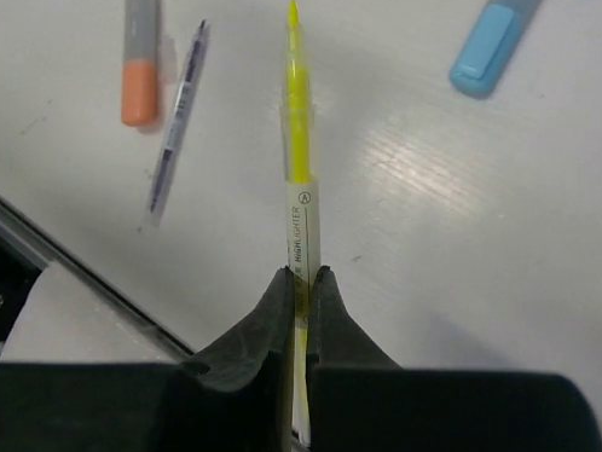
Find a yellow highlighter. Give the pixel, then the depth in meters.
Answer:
[300, 116], 0.128 meters

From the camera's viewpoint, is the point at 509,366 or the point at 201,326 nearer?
the point at 509,366

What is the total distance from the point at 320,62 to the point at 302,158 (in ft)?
0.615

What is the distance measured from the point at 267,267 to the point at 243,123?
0.096 metres

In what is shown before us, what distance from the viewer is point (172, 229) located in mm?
333

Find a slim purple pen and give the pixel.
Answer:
(175,116)

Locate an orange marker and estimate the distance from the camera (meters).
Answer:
(139, 62), 0.337 meters

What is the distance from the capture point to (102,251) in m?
0.355

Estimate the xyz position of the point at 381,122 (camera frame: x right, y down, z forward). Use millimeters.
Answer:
(48, -62, 280)

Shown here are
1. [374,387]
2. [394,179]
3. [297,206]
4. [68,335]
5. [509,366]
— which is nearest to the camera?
[374,387]

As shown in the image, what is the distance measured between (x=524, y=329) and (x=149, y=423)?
0.250m

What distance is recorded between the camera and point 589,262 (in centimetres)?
23.4

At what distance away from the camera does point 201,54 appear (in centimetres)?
33.2

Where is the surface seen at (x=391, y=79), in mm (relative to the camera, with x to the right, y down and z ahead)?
(54, -88, 280)

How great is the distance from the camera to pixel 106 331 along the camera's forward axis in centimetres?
33.7

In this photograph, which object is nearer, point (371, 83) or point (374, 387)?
point (374, 387)

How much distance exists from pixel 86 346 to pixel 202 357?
0.978 feet

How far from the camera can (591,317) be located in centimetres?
23.2

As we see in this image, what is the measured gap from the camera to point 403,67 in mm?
277

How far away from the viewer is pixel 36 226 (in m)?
0.382
